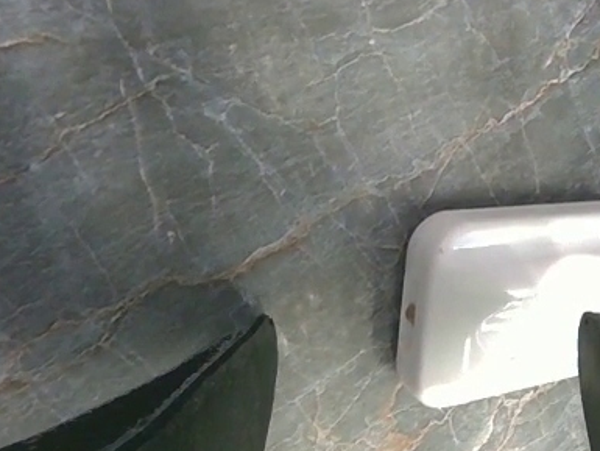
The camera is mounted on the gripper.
**Tell me which of point (404, 122) and point (130, 67) sits nearer to the lens.**
Point (130, 67).

**Given point (444, 127) and point (14, 184), return the one farther from the camera.**
Point (444, 127).

**Can you tell how far point (497, 197) is from the camera (mm)?**
166mm.

**Measure how far point (497, 197) and point (444, 127) are from each other. In mm, please.**
26mm.

**Need depth of point (267, 155) from the camera. In mm, please.**
143mm.

**is the camera less than 70mm away from point (60, 364)
Return a boolean.**
False

**How far apart are point (60, 364) and point (14, 184) in real space, point to point (mm)?**
37mm.

